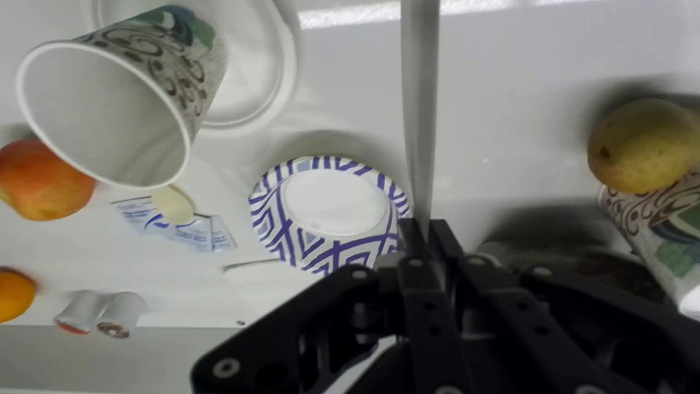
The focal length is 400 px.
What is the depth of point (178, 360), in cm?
56.6
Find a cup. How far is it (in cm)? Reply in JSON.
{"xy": [117, 86], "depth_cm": 27.0}
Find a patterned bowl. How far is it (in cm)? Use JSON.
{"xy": [329, 206], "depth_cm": 39.7}
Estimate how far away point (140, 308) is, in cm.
54.6
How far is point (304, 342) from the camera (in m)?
0.095
